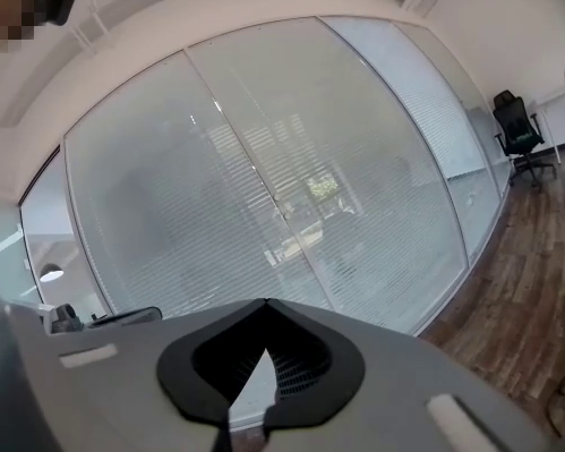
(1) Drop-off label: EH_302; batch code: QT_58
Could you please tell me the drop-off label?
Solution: It's EH_302.
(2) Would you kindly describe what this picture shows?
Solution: It shows a tilted wide-angle view of a room with a glass partition with striped blinds, a dark wood-look floor, a chair on the right, and grey and black equipment in the foreground.
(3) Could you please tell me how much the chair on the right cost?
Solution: I'm sorry, but the photo can't tell me the chair's price.
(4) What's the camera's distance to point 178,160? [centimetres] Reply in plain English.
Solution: I'd say 60.3 cm.
